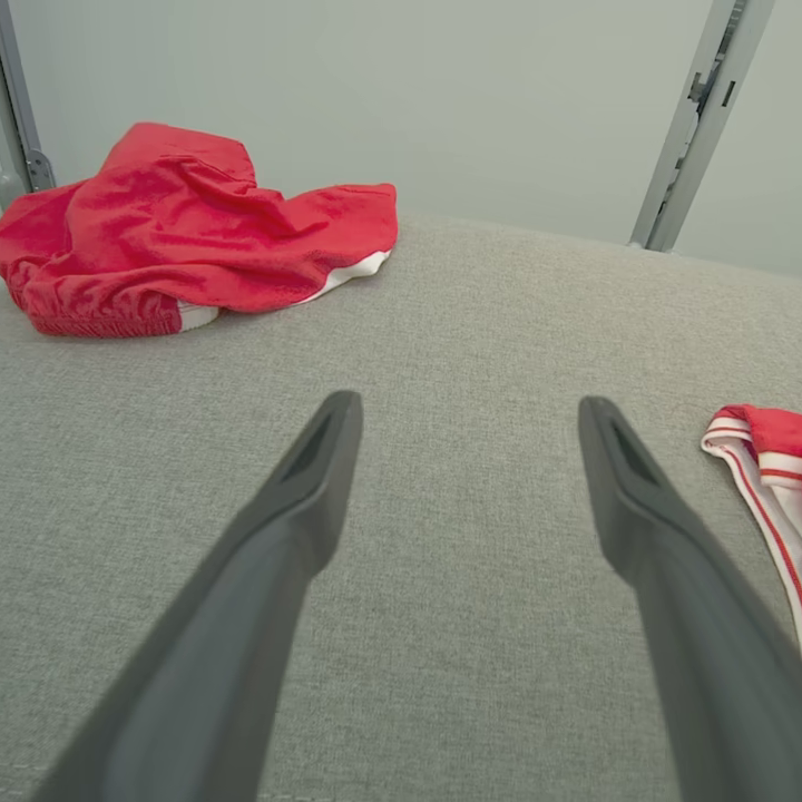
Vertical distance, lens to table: 20.8 centimeters
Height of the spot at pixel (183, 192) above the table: 3.5 centimeters
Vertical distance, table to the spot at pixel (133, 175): 5.1 centimeters
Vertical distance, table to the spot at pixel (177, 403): 0.0 centimeters
